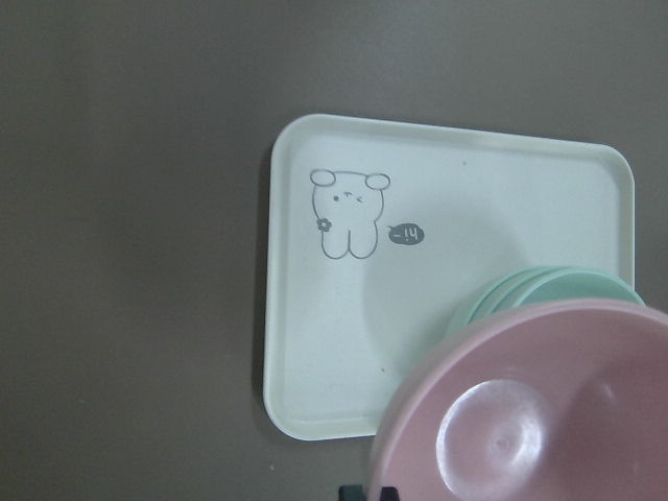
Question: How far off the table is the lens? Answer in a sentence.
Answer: The camera is 32.7 cm above the table.

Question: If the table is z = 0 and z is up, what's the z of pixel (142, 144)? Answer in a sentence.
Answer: Pixel (142, 144) is 0.0 cm above the table.

